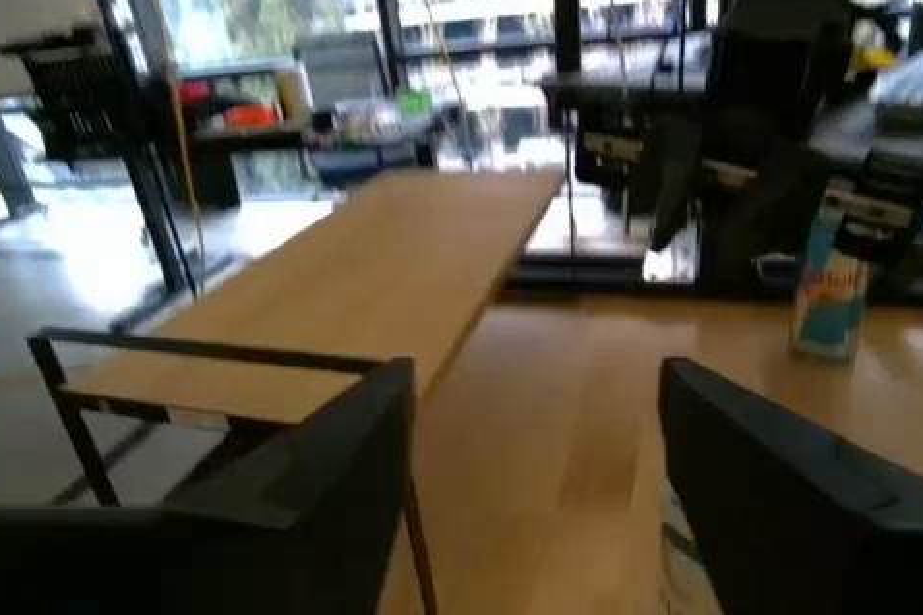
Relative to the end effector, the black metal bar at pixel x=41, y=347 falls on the left.
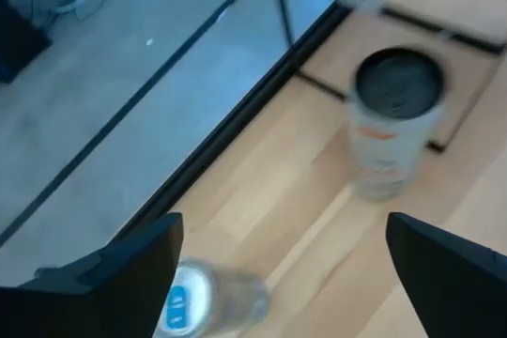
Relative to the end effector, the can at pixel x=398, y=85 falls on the right.
